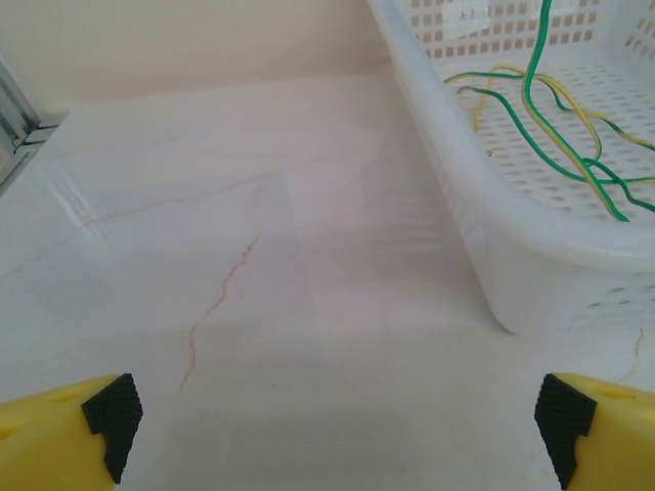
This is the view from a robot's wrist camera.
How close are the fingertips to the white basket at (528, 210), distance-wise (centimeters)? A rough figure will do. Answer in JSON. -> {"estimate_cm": 6}
